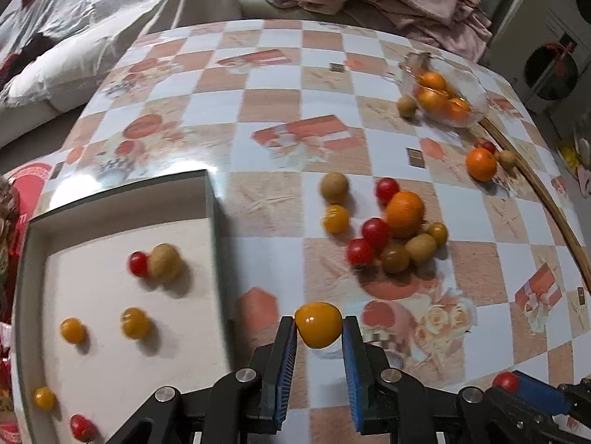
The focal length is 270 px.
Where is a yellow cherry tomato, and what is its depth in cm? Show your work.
Location: (318, 324)
Endpoints: (313, 302), (327, 347)
Apparent size = √((327 − 313)² + (347 − 302)²) = 47 px
Physical size ≈ 2.1 cm
Distance from the camera = focal length × physical size / apparent size = 270 × 2.1 / 47 = 12.1 cm
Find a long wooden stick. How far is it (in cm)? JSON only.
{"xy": [547, 202], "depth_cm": 26.6}
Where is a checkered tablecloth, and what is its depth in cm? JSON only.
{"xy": [274, 102], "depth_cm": 25.7}
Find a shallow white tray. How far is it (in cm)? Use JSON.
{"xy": [117, 223], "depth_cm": 18.5}
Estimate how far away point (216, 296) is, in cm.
14.8
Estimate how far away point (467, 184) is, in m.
0.256
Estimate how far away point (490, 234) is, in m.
0.238
